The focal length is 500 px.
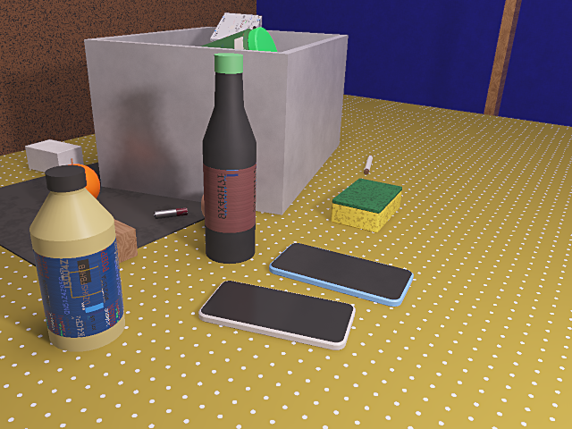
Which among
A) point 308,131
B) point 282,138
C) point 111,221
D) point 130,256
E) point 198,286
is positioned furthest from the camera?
point 308,131

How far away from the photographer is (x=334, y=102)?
0.957 meters

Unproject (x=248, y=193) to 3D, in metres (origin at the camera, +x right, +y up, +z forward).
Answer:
(-0.042, 0.023, 0.564)

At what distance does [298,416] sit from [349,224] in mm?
352

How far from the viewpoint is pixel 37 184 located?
2.605ft

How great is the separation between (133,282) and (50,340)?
11.2 centimetres

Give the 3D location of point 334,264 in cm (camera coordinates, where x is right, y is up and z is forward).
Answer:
(5.6, -5.8, 57.9)

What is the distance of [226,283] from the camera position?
533 mm

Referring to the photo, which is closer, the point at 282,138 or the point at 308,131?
the point at 282,138

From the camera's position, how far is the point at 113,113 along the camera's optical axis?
739mm

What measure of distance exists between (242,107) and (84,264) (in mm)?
235

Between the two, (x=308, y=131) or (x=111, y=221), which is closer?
(x=111, y=221)

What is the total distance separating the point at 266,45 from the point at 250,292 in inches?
16.27

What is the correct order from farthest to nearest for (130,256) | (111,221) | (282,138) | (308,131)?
(308,131) > (282,138) > (130,256) > (111,221)

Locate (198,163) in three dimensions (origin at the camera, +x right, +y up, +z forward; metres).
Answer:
(-0.126, 0.074, 0.728)

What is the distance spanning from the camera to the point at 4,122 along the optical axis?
3.557ft

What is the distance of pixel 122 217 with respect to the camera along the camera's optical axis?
691 millimetres

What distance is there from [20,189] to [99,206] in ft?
1.408

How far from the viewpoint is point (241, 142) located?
0.538m

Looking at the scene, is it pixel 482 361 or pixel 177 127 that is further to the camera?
pixel 177 127

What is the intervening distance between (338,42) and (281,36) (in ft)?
0.498

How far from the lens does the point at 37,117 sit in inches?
45.15

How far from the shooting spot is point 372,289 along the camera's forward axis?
1.752 feet
